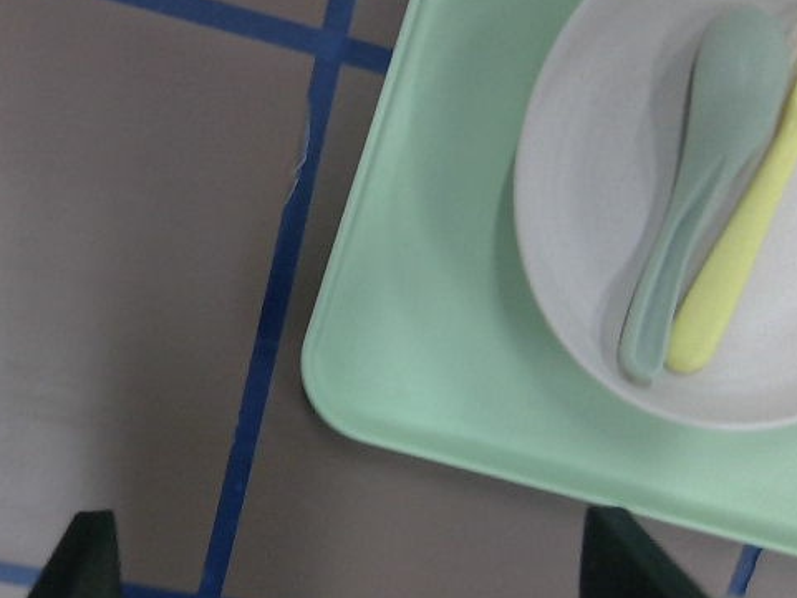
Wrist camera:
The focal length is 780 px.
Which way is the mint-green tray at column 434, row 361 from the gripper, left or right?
With the gripper as reference, the mint-green tray at column 434, row 361 sits to the right.

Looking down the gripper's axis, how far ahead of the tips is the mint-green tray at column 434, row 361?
For the fingertips to be even with the mint-green tray at column 434, row 361, the arm must advance 6.2in.

